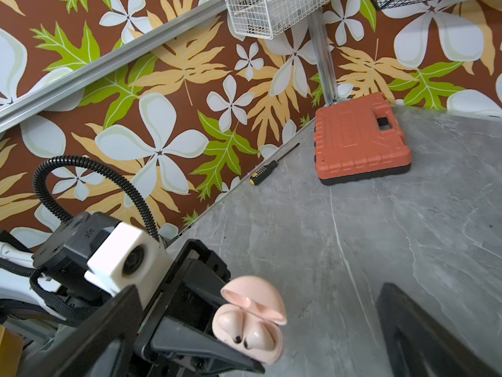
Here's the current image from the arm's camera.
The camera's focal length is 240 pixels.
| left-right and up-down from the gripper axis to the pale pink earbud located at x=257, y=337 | right by 0.1cm, down by 7.1cm |
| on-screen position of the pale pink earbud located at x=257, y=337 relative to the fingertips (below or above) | below |
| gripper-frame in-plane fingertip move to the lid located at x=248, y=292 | left by 0.5cm, down by 5.7cm |
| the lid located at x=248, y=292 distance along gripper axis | 4.5cm |
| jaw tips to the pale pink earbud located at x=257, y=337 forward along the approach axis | 2.6cm |
